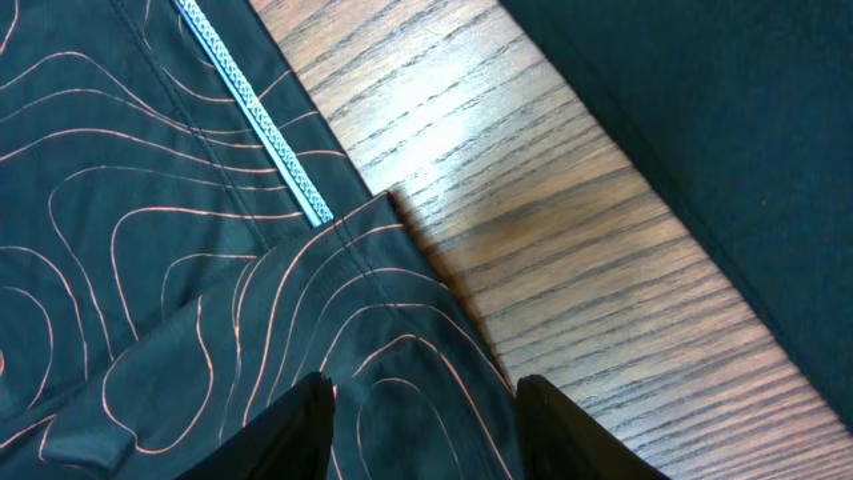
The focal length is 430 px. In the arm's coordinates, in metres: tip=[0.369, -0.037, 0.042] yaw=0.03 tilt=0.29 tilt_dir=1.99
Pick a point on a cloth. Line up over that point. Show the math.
Cloth: at (181, 299)
Where the gripper would land: (438, 324)
Offset right in the image ≈ -0.093 m
Offset up in the image ≈ 0.003 m
Image right, in the arm's axes = (cos(yaw), sin(yaw)) = (cos(0.03), sin(0.03)) = (1.000, 0.030)
Image up, in the arm's axes = (-sin(yaw), cos(yaw)) = (-0.030, 1.000)
Move = offset right * image right + offset up * image up = -0.093 * (1.000, 0.030) + 0.003 * (-0.030, 1.000) = (-0.093, 0.000) m
Target = tip + move = (0.369, -0.037) + (-0.093, 0.000) = (0.276, -0.037) m
Length of the move = sqrt((-0.093)^2 + 0.000^2) = 0.093 m
Lined up before the move (within 0.02 m)? 0.093 >= 0.02, so no
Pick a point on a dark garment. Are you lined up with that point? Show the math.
Dark garment: at (709, 79)
Where the gripper would land: (438, 324)
Offset right in the image ≈ 0.075 m
Offset up in the image ≈ 0.076 m
Image right, in the arm's axes = (cos(yaw), sin(yaw)) = (cos(0.03), sin(0.03)) = (1.000, 0.030)
Image up, in the arm's axes = (-sin(yaw), cos(yaw)) = (-0.030, 1.000)
Move = offset right * image right + offset up * image up = 0.075 * (1.000, 0.030) + 0.076 * (-0.030, 1.000) = (0.073, 0.078) m
Target = tip + move = (0.369, -0.037) + (0.073, 0.078) = (0.442, 0.041) m
Length of the move = sqrt(0.073^2 + 0.078^2) = 0.107 m
Lined up (within 0.02 m)? 0.107 >= 0.02, so no
